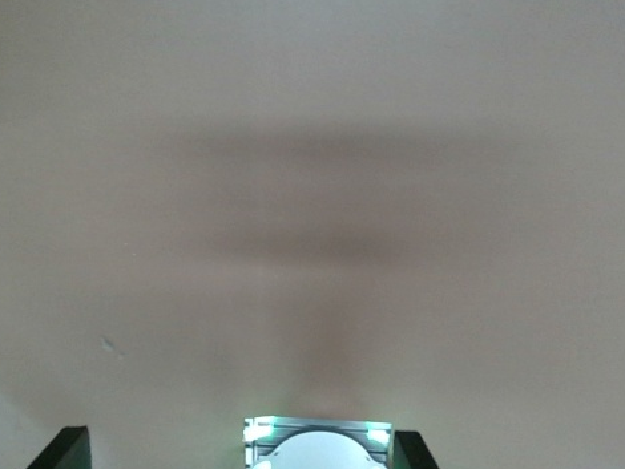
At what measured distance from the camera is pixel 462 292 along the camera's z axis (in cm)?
60.1

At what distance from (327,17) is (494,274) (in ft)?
1.078

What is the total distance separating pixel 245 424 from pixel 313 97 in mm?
436

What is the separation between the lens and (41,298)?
0.609m

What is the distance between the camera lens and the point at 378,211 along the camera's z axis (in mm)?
563

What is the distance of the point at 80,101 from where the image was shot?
20.43 inches

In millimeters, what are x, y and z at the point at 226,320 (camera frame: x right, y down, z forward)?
(-105, 106, 619)

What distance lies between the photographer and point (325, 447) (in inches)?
25.57

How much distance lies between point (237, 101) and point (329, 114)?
0.093 metres

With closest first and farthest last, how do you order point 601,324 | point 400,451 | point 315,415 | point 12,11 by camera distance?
point 400,451, point 12,11, point 601,324, point 315,415

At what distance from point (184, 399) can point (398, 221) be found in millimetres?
366

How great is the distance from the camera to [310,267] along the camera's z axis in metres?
0.590

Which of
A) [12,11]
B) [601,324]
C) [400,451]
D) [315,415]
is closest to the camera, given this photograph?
[400,451]

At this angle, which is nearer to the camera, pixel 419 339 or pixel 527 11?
pixel 527 11

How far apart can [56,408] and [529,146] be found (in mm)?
674

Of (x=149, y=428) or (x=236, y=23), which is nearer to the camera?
(x=236, y=23)

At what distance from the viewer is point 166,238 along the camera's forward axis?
577 mm

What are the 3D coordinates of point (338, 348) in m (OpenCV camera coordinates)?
(0.031, 0.141, 0.633)

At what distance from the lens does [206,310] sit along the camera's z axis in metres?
0.613

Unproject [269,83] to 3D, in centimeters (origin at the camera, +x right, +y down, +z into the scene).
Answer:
(-4.3, -14.9, 51.1)

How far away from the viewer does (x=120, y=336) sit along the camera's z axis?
629mm

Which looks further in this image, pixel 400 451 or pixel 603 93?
pixel 603 93

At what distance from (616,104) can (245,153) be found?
36.7 cm
